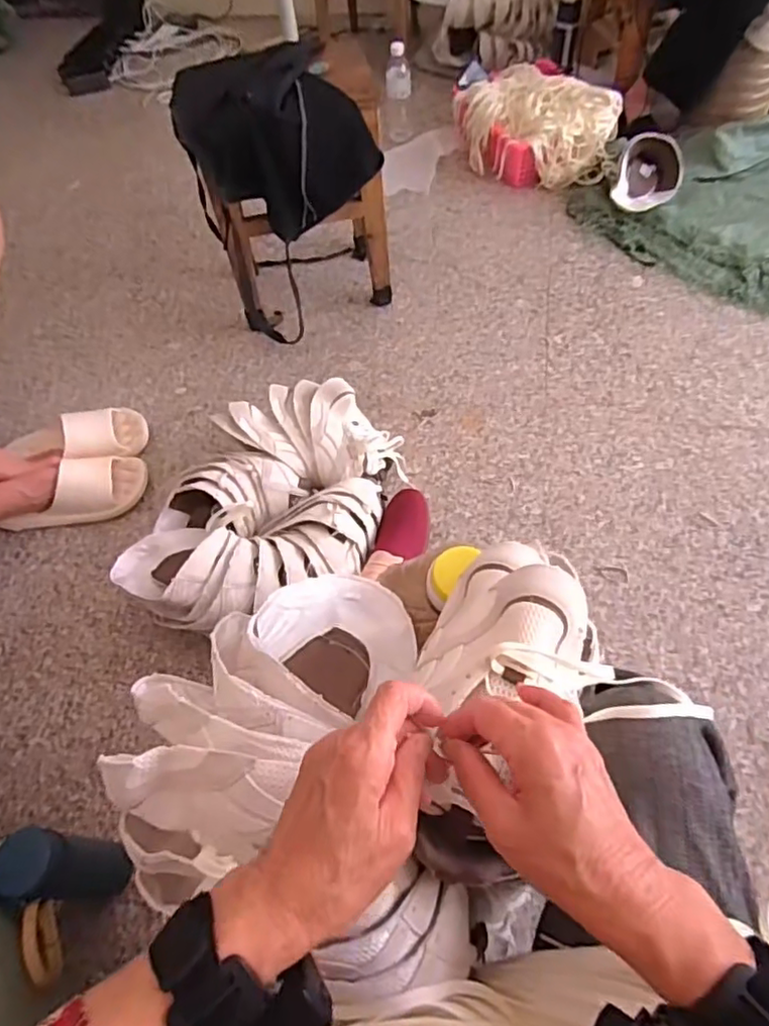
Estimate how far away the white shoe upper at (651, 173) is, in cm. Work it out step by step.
Opposite edges: (646, 132), (646, 212)
True size ≈ 18.2 cm
Size in pixels = 212 − 132 = 80 px
Focal length ≈ 610 px
Depth = focal length × true size ÷ size in pixels = 610 × 18.2 ÷ 80 = 138.8 cm
